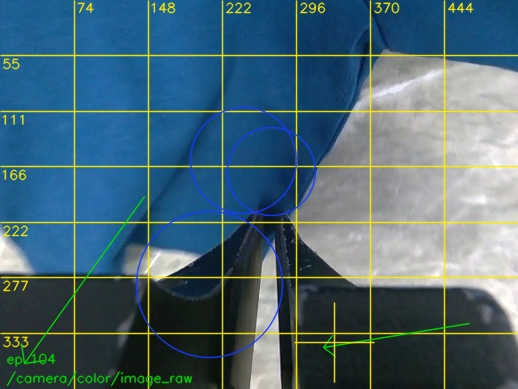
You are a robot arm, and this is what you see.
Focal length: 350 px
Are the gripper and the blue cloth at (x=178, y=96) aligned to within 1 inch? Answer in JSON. {"result": false}
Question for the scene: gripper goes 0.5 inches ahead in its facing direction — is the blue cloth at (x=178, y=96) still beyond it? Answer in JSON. {"result": true}
